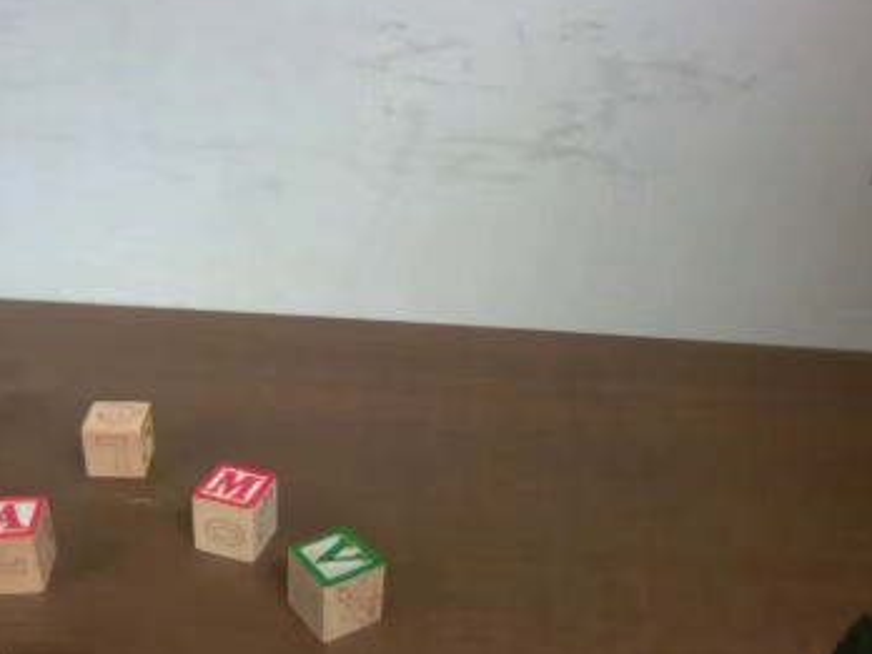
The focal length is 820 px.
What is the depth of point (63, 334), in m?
0.590
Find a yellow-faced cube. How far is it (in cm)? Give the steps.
Position in the image: (119, 427)
Edges: (117, 402), (117, 477)
Size in the image = 477 − 402 = 75 px
Actual size ≈ 4.0 cm
Distance = focal length × actual size / size in the image = 820 × 4.0 / 75 = 43.7 cm
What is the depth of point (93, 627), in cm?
33.8
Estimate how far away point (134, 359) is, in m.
0.558
